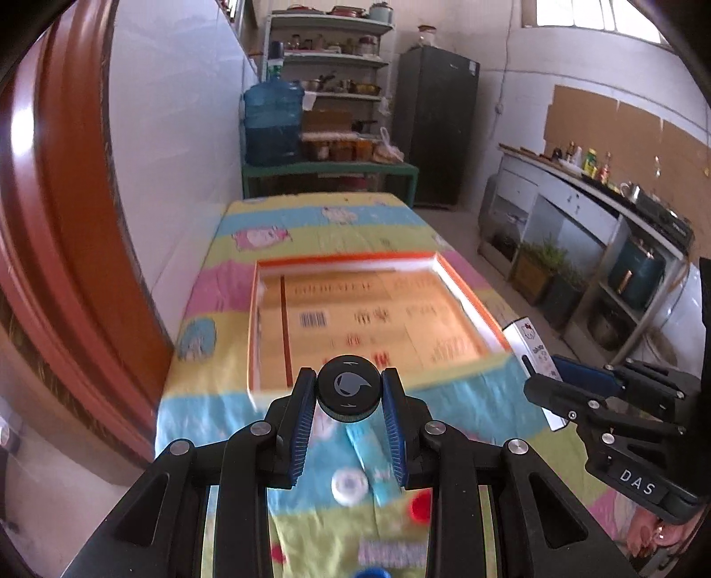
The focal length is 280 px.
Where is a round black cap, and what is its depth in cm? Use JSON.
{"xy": [349, 388], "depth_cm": 11.5}
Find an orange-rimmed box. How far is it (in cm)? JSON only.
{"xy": [403, 311], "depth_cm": 36.8}
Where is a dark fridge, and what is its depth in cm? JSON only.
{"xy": [435, 93], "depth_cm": 162.7}
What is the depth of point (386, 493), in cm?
18.4
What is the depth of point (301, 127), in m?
1.02
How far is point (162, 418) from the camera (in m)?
0.22
